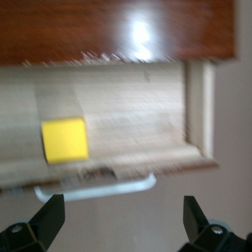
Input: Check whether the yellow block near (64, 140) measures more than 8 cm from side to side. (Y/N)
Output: N
